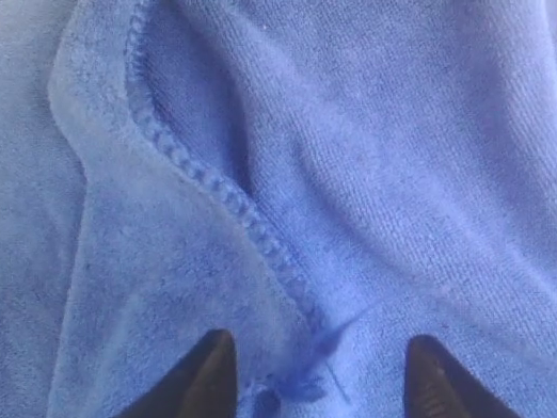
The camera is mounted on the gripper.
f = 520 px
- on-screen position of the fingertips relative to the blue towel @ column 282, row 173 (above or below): below
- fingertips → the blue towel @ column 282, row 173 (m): 0.06
